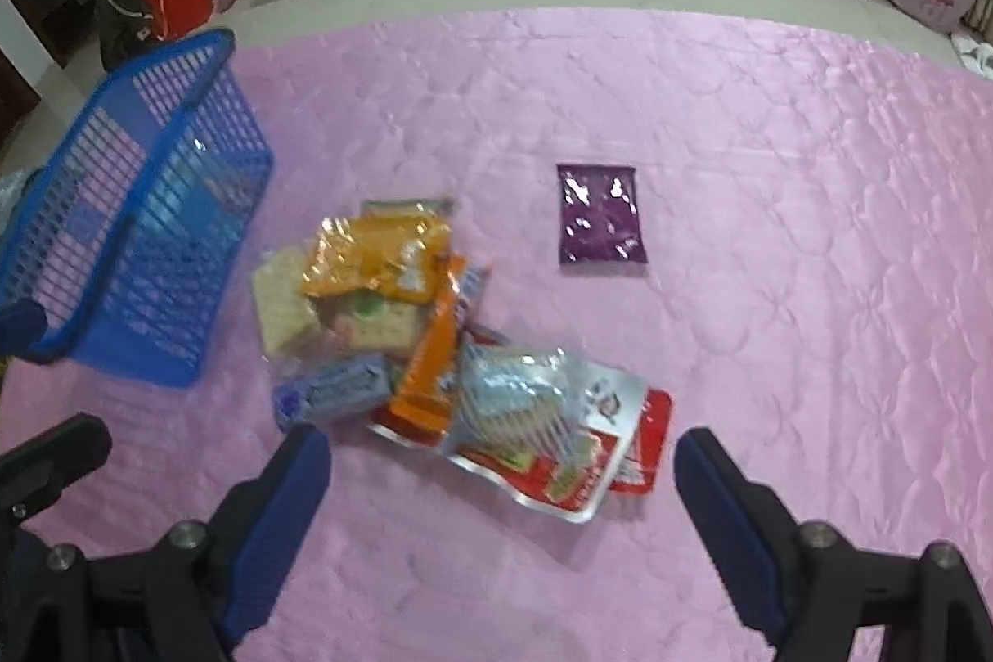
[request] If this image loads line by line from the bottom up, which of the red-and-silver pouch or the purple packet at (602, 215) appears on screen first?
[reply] the red-and-silver pouch
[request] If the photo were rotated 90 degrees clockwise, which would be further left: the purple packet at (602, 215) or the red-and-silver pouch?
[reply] the red-and-silver pouch
